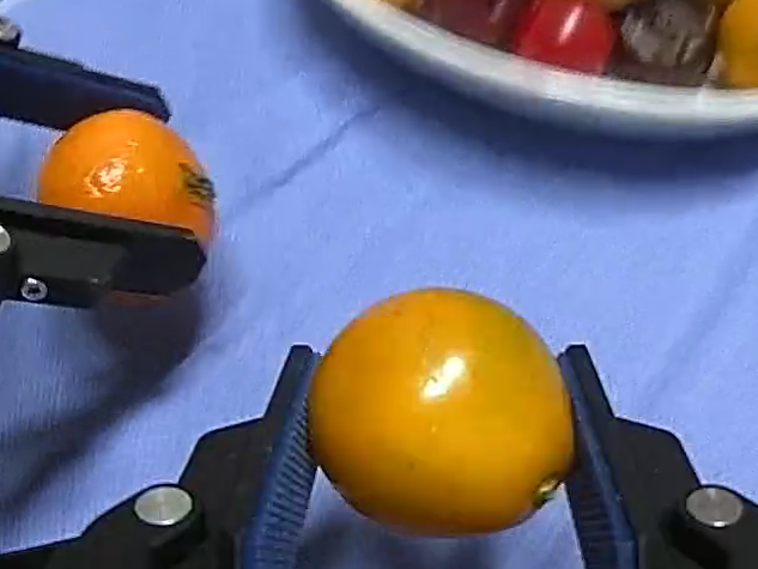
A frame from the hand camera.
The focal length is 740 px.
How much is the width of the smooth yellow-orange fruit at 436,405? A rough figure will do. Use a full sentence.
For the smooth yellow-orange fruit at 436,405, the width is 4 centimetres.

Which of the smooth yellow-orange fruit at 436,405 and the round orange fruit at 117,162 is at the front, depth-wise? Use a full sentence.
Of the smooth yellow-orange fruit at 436,405 and the round orange fruit at 117,162, nearest the camera position is the smooth yellow-orange fruit.

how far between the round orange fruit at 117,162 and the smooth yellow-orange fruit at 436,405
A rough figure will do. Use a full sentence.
The actual distance between the round orange fruit at 117,162 and the smooth yellow-orange fruit at 436,405 is close to 10 centimetres.

